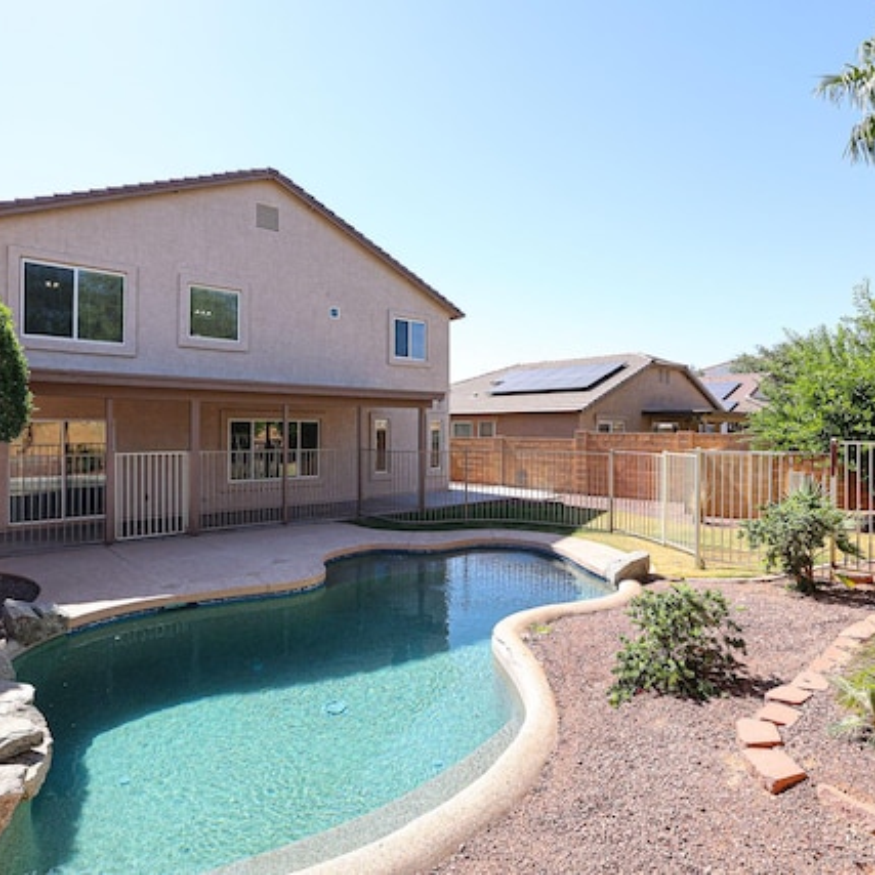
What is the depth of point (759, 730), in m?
4.191
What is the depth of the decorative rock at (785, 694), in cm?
481.6
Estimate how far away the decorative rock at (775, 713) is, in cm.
448.8
